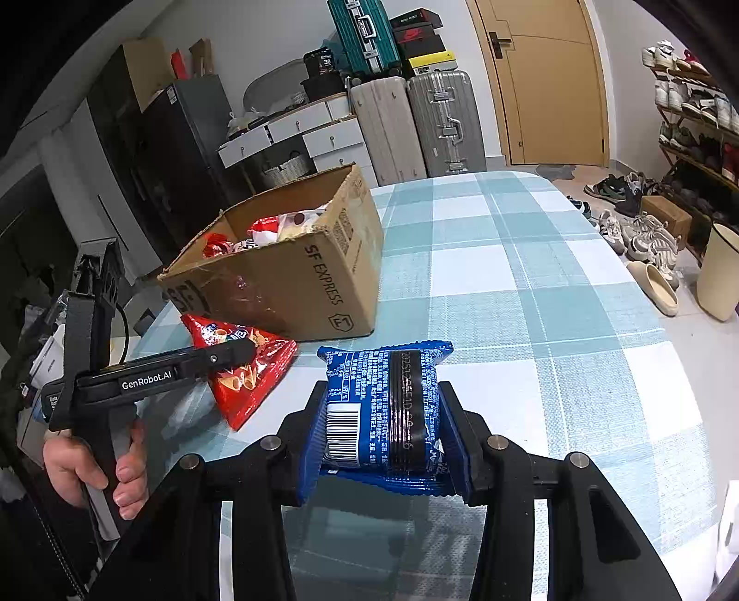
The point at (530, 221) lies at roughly 12.8 inches from the camera.
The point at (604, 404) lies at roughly 5.7 inches from the camera.
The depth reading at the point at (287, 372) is 9.7 inches.
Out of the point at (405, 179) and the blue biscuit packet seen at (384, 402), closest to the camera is the blue biscuit packet seen at (384, 402).
